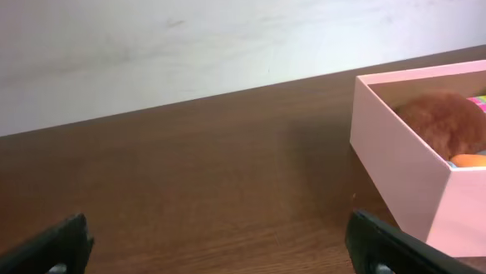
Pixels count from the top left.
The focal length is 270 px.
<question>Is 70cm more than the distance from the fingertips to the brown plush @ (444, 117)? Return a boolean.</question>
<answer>true</answer>
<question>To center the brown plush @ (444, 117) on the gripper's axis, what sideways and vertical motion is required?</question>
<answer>right 24.4cm / down 4.3cm</answer>
